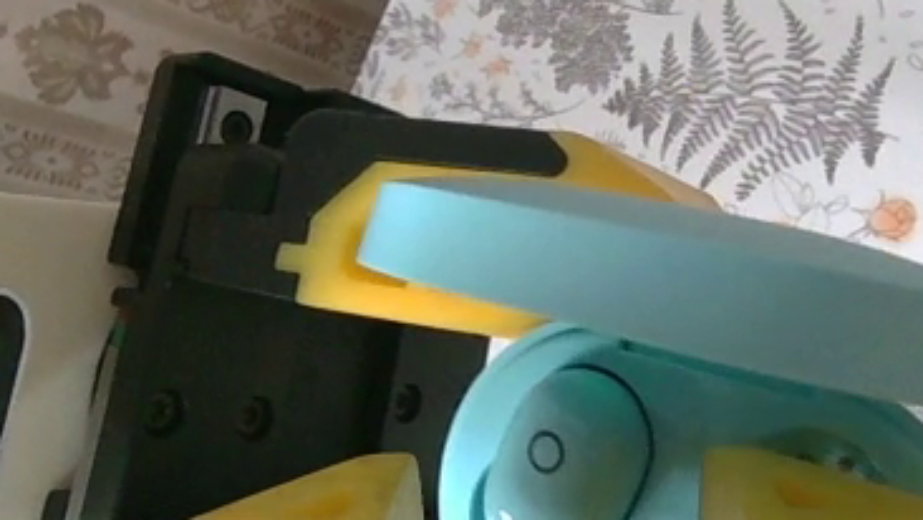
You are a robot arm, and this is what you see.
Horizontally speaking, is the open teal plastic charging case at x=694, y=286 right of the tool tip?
Yes.

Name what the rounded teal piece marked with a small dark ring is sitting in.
The open teal case

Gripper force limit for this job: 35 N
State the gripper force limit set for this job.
35 N

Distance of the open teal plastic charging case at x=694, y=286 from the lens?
Approx. 7.7 centimeters.

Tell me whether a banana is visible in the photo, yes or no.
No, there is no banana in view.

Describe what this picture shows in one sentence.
A close-up from a gripper with yellow and black parts shows an open teal case with a rounded teal piece inside, above a surface with a fern and flower print.

